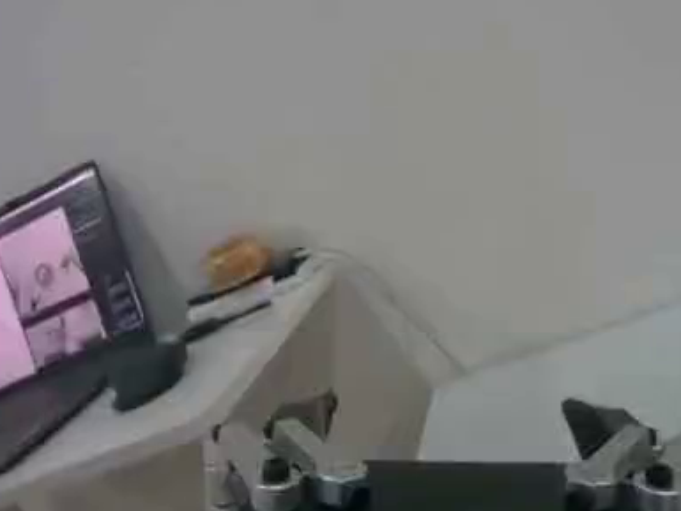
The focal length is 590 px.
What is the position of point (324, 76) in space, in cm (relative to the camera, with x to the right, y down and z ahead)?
(-1.6, -20.8, 69.7)

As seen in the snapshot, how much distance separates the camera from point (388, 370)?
0.77m

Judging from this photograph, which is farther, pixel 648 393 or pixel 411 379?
pixel 411 379

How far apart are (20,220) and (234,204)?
0.31 metres

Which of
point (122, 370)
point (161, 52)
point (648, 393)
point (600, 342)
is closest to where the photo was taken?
point (648, 393)

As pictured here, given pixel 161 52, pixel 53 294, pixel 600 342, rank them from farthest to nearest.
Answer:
pixel 53 294 > pixel 161 52 > pixel 600 342

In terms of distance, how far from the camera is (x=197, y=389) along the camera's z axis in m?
0.52

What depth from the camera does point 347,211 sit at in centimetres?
73.3

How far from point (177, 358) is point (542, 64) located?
48.7 centimetres

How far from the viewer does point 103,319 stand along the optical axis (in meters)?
0.81

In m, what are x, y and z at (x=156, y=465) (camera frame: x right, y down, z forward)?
(-0.271, 0.316, 0.915)

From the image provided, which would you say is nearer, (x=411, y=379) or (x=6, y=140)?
(x=411, y=379)

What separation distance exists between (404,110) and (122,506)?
744mm

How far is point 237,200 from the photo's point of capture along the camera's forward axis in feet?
2.55

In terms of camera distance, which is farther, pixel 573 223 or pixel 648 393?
pixel 573 223

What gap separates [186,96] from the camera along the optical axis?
2.490ft

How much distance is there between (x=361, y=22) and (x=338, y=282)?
1.026 feet

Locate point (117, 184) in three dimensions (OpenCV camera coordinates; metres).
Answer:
(-0.290, -0.093, 0.826)

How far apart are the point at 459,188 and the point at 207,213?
331mm

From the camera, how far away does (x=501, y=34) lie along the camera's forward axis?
622mm

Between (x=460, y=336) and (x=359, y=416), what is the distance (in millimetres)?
186

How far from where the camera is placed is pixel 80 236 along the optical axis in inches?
32.55

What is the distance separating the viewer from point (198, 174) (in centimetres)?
78.3
